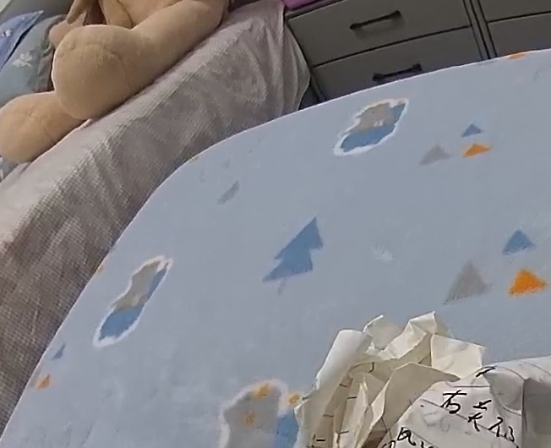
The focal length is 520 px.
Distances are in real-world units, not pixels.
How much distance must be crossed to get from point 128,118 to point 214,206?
542mm

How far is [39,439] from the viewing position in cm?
31.2

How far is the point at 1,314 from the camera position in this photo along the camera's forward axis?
0.643m

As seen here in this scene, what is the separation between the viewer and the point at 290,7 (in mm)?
1293

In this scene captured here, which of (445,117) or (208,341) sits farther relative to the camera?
(445,117)

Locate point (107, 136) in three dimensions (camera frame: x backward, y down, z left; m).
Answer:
(-0.859, -0.161, 0.291)

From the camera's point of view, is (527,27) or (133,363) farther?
(527,27)

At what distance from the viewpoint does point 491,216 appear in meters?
0.249

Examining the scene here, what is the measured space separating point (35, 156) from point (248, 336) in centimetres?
111.5

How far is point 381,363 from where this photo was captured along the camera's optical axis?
12.1 centimetres

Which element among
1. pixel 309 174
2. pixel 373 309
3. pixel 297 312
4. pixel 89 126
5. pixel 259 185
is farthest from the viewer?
pixel 89 126

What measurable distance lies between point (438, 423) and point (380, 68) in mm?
1290

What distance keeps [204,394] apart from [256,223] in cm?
14.7

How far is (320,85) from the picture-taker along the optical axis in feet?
4.518

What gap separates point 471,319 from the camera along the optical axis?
0.202 meters

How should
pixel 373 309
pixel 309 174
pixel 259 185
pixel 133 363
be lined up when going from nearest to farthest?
pixel 373 309 < pixel 133 363 < pixel 309 174 < pixel 259 185

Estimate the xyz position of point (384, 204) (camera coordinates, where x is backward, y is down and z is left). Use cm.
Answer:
(-30.6, -1.2, -6.4)

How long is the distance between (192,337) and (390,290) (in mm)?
123

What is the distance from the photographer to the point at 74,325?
411mm

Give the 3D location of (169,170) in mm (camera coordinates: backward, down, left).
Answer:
(-933, -103, 194)

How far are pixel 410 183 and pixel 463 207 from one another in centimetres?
5.2

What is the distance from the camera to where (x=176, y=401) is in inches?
10.24

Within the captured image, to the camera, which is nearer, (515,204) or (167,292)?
(515,204)
